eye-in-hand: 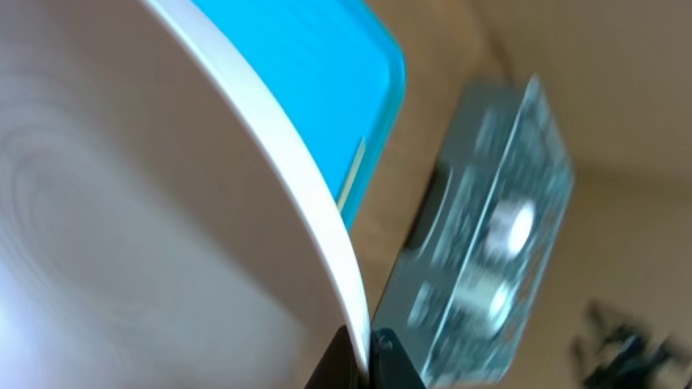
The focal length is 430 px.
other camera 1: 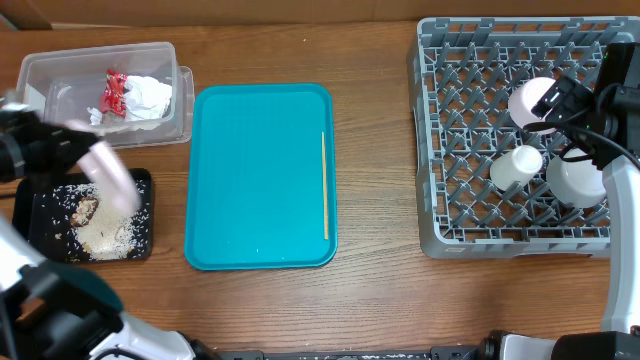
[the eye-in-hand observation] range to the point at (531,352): 41.8 inches
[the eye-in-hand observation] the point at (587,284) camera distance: 40.3 inches
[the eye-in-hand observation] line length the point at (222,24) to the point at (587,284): 40.7 inches
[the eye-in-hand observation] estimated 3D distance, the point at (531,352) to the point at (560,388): 3.9 inches
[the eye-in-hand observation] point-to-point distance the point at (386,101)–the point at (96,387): 17.9 inches
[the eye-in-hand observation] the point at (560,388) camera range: 39.4 inches
